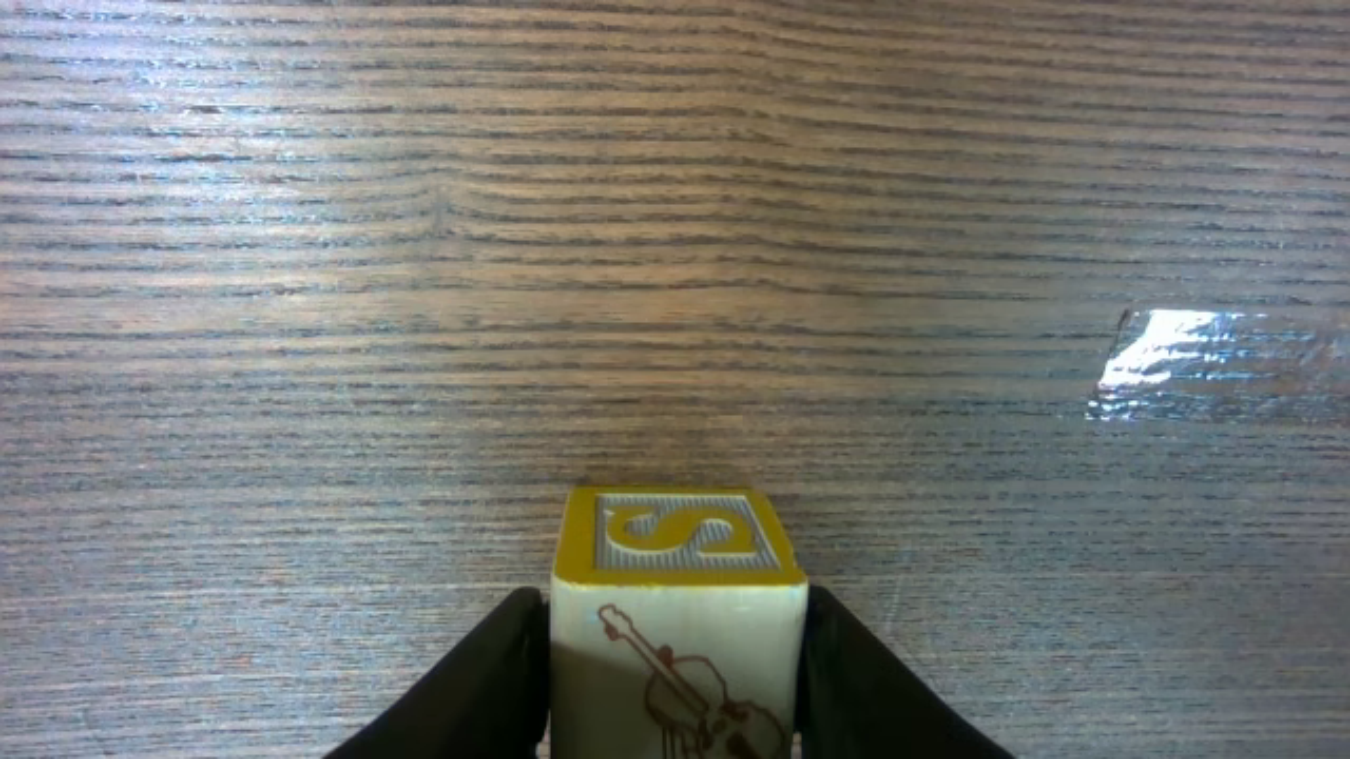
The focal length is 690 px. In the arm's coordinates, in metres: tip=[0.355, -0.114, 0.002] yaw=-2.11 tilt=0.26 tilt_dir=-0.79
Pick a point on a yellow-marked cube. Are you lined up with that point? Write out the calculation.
Yellow-marked cube: at (678, 610)
Where the gripper would land: (668, 623)
Gap right in the image ≈ 0.000 m
Gap up in the image ≈ 0.012 m
Image right, in the arm's axes = (cos(yaw), sin(yaw)) = (cos(-2.11), sin(-2.11)) = (-0.513, -0.858)
Image up, in the arm's axes = (-sin(yaw), cos(yaw)) = (0.858, -0.513)
Move = gap right × image right + gap up × image up = 0.000 × (-0.513, -0.858) + 0.012 × (0.858, -0.513) = (0.010, -0.006) m
Target = tip + move = (0.355, -0.114) + (0.010, -0.006) = (0.365, -0.120) m
Length of the move = √(0.010² + (-0.006)²) = 0.012 m
Lined up (within 0.02 m)? 0.012 < 0.02, so yes
